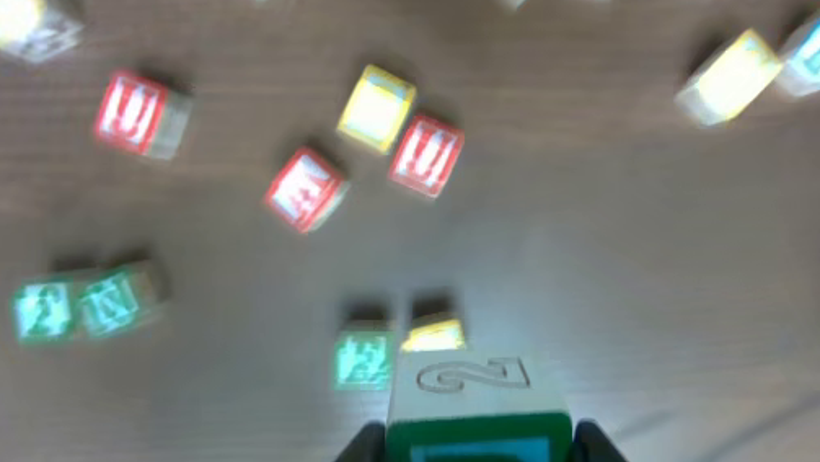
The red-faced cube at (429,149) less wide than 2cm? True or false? False.
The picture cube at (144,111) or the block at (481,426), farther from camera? The picture cube lies farther out.
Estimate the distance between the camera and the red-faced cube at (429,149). Somewhere near 29.1cm.
